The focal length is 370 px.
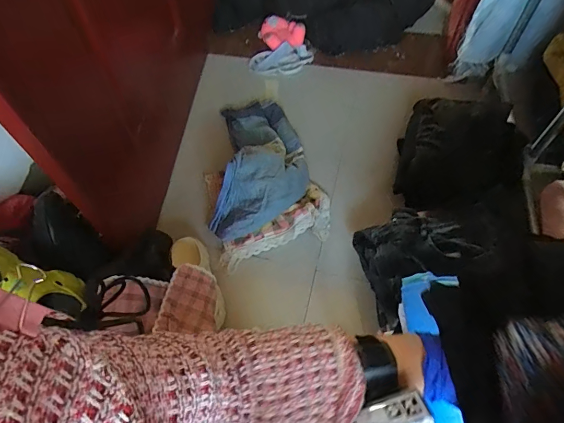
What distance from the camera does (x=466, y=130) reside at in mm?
890

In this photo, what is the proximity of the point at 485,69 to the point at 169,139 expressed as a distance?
1.078 m

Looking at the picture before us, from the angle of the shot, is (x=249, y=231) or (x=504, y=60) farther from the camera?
(x=504, y=60)

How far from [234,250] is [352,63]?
34.79 inches

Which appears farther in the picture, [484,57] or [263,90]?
[263,90]

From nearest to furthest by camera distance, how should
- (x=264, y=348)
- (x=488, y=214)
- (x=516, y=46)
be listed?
(x=264, y=348) < (x=488, y=214) < (x=516, y=46)

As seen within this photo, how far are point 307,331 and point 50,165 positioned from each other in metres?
0.621

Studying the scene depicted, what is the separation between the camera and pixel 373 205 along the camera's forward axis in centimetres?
103.8

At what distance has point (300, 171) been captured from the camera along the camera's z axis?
1.008 m

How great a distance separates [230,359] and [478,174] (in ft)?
2.514

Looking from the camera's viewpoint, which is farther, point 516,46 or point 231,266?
point 516,46

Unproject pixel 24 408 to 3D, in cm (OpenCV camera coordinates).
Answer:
(-11.3, 8.6, 15.8)

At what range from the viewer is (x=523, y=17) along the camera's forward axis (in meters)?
1.029

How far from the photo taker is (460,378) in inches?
14.58

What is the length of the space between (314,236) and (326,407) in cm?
65.5

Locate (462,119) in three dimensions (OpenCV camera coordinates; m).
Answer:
(0.425, -0.216, 0.894)

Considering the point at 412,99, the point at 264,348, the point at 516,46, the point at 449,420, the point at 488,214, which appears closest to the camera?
the point at 264,348

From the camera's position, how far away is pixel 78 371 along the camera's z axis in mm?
188

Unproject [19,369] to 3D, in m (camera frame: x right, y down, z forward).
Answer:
(-0.121, 0.073, 0.167)

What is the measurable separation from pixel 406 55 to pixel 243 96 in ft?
2.060

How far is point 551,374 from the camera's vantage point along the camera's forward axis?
252 mm

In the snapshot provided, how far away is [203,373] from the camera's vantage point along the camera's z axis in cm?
27.4

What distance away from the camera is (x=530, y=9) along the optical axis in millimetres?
1010
